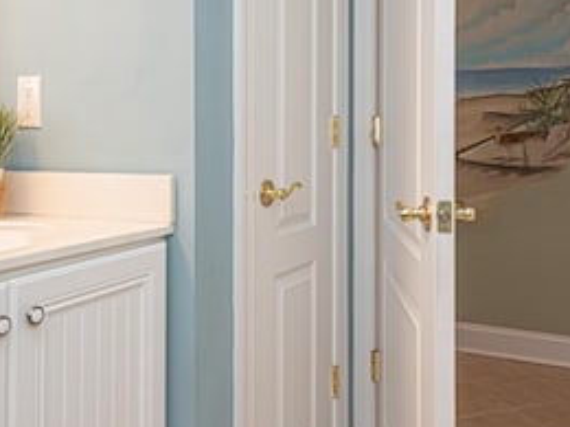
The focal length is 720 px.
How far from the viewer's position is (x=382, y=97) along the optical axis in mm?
2165

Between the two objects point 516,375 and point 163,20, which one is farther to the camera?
point 516,375

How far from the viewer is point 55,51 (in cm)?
159

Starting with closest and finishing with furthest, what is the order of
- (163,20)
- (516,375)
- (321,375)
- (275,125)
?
1. (163,20)
2. (275,125)
3. (321,375)
4. (516,375)

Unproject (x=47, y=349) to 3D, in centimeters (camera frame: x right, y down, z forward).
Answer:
(-38, 22, 118)

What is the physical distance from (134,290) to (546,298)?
8.57 ft

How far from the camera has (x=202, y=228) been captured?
1508 mm

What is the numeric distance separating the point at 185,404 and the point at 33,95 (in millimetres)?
762

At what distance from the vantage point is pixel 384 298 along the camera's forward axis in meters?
2.18

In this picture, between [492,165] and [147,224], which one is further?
[492,165]

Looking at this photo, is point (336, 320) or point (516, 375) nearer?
point (336, 320)

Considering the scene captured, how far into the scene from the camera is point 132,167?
152cm

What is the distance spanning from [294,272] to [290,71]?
0.54 meters

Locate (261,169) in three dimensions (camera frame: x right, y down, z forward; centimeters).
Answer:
(-6, -11, 175)

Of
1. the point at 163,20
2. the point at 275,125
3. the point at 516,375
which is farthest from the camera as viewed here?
the point at 516,375

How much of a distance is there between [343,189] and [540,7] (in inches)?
69.1

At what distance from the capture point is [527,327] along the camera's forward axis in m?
3.55

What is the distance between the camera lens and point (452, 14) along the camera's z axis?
1.28m

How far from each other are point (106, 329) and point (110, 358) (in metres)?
0.06

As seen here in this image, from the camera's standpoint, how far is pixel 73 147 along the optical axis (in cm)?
158

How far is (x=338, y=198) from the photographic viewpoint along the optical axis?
2.21 m

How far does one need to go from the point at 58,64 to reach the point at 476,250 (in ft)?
8.47

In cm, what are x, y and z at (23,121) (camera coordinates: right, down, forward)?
(-60, -21, 164)
